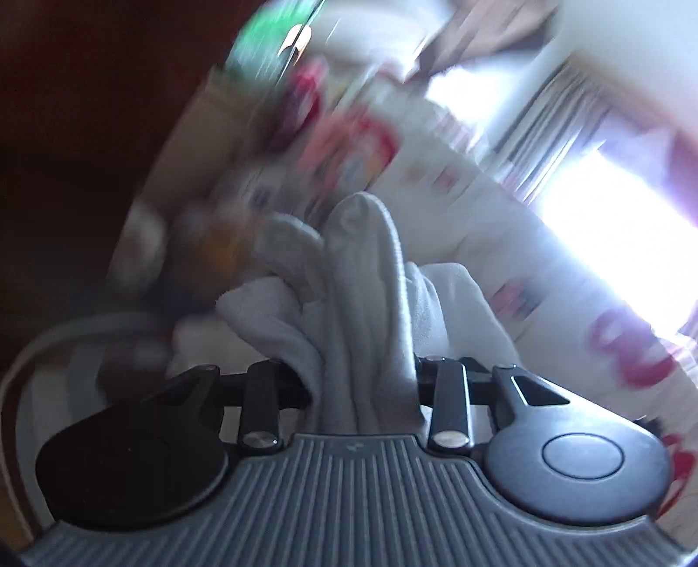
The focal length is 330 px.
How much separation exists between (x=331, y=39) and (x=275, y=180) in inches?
21.20

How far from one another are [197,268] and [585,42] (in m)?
3.078

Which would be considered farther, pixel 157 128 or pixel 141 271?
pixel 141 271

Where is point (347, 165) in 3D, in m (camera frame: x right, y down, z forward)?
(-0.012, -0.196, 0.568)

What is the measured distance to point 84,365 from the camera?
0.917 feet

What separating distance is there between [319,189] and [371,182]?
0.321 feet

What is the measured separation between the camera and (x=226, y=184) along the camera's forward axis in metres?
0.506

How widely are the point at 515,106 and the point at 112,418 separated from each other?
235.3cm

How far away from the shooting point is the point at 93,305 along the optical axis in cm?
28.3

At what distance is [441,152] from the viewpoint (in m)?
0.597

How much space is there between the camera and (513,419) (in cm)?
6.4

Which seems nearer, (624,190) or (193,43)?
(193,43)

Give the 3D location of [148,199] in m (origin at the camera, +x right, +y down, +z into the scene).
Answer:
(-0.368, -0.134, 0.489)

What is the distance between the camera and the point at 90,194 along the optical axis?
0.683 ft

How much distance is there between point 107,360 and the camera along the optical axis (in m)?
0.286

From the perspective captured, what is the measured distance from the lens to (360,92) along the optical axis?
0.691 m

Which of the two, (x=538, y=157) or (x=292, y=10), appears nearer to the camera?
(x=292, y=10)
